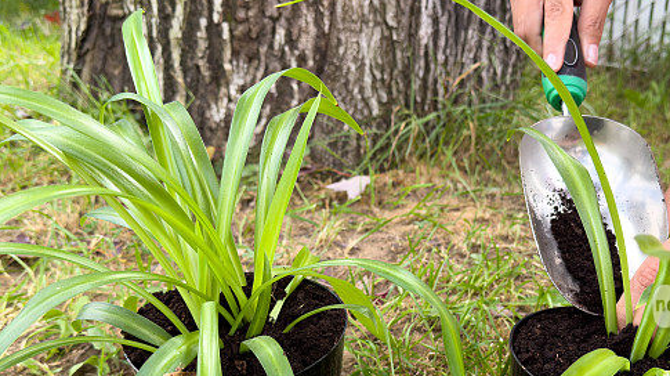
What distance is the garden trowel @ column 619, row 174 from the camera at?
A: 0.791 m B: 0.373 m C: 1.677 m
A
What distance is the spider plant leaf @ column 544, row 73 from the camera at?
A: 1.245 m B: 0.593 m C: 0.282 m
B
